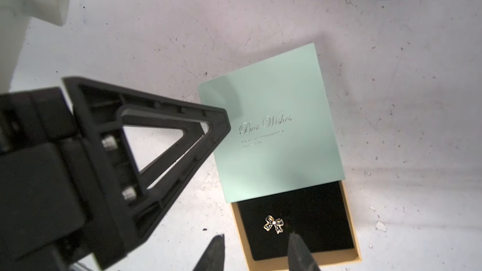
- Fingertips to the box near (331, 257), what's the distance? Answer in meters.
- 0.102 meters in a straight line.
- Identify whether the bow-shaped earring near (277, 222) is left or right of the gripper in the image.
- right
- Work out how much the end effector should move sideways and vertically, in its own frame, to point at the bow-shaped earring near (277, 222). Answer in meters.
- Go 0.016 meters right and 0.057 meters down.
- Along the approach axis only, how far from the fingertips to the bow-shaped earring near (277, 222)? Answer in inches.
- About 2.5 inches along the axis.
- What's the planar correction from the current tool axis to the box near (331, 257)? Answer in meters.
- Move 0.060 meters right and 0.071 meters down.
